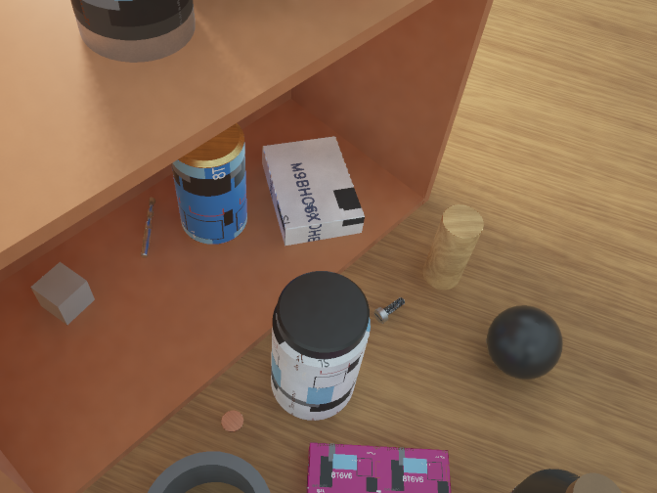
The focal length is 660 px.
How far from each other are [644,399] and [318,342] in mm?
342

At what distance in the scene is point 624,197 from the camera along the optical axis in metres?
0.750

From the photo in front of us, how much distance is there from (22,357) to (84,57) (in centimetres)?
31.3

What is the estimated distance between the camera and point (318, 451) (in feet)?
1.751

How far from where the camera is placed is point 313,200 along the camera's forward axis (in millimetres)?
660

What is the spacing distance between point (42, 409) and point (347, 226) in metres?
0.320

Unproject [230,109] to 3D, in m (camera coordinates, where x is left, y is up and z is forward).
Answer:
(0.053, 0.074, 0.355)

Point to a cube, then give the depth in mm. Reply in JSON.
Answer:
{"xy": [63, 292], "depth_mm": 573}

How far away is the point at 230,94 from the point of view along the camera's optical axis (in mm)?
362

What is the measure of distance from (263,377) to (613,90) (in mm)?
601

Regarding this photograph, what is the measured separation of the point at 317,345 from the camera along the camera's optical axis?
0.463 m

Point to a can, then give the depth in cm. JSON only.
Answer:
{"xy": [213, 188], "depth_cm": 58.0}

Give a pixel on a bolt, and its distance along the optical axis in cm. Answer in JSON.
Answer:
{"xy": [387, 310], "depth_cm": 62.7}

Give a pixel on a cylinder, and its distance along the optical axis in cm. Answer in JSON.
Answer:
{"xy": [453, 246], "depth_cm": 59.7}

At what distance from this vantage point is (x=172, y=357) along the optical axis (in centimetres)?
58.3

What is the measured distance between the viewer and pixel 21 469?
51.9 centimetres

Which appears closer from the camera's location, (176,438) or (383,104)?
(176,438)

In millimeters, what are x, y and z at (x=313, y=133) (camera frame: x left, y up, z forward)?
(17, 129, 753)

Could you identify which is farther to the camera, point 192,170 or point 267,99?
point 192,170

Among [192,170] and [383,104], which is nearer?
[192,170]

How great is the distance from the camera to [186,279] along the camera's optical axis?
2.065ft
